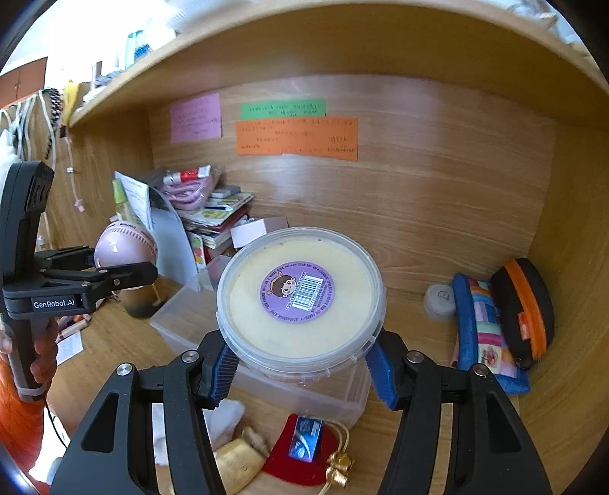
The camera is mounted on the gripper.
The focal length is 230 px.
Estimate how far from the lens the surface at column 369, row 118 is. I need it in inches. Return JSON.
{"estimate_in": 10.8}
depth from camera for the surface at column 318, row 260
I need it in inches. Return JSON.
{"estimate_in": 3.9}
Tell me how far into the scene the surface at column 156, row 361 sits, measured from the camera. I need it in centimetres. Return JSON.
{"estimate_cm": 26.6}
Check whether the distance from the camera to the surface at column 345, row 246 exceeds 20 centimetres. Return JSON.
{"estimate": false}
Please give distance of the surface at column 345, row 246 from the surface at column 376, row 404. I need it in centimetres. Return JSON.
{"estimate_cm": 22.6}
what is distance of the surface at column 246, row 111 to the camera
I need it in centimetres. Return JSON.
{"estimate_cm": 33.0}
